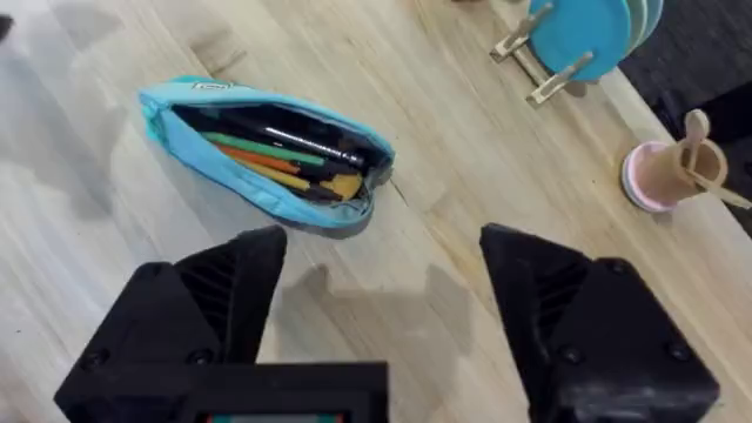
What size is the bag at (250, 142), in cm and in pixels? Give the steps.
Real size ≈ 21.6 cm
Edges: (140, 100), (371, 189)
Size in the image = √((371 − 140)² + (189 − 100)²) = 248 px
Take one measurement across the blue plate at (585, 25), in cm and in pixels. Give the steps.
Real size ≈ 10.4 cm
Edges: (531, 40), (629, 40)
Size in the image = 629 − 531 = 98 px
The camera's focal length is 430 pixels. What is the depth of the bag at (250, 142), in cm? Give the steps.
Depth = focal length × real size ÷ size in the image = 430 × 21.6 ÷ 248 = 37.5 cm
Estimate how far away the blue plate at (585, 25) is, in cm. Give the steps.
Depth = focal length × real size ÷ size in the image = 430 × 10.4 ÷ 98 = 45.6 cm
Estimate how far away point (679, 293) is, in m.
0.485
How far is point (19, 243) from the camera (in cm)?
39.9
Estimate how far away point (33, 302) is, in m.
0.393
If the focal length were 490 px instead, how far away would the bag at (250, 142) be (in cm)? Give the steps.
Depth = focal length × real size ÷ size in the image = 490 × 21.6 ÷ 248 = 42.7 cm
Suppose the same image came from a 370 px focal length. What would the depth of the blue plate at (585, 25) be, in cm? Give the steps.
Depth = focal length × real size ÷ size in the image = 370 × 10.4 ÷ 98 = 39.3 cm
